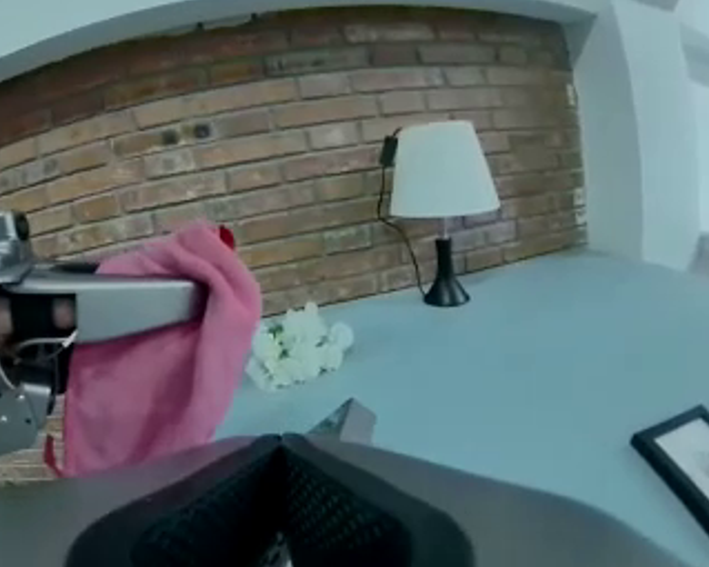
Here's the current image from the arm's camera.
nearer the camera, the spot at <552, 90> or the cloth at <150, 354>: the cloth at <150, 354>
the cloth at <150, 354>–the spot at <414, 207> distance: 0.525 metres
camera-to-spot at <414, 207> distance: 0.602 metres
